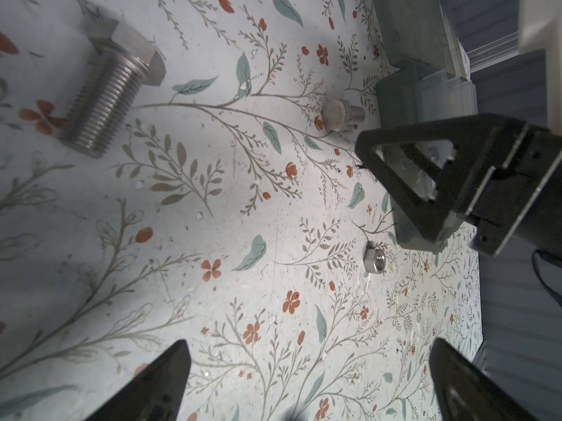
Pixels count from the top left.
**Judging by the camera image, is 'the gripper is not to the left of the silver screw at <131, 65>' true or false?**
True.

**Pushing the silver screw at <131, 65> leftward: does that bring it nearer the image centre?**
No.

